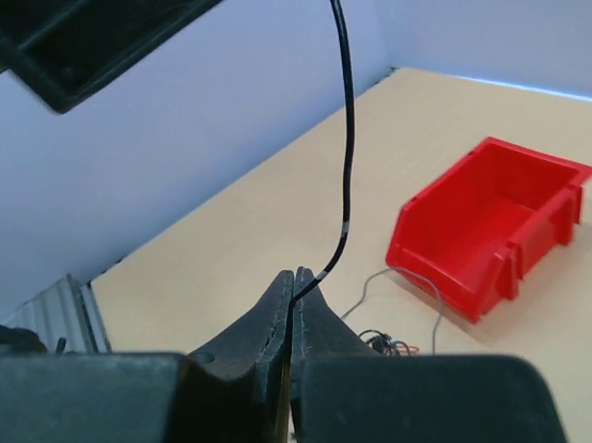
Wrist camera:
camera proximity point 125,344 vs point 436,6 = point 125,344
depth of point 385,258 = 493 mm
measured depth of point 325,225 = 575 mm
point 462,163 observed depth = 449 mm
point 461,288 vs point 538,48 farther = point 538,48
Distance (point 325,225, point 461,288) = 234 mm
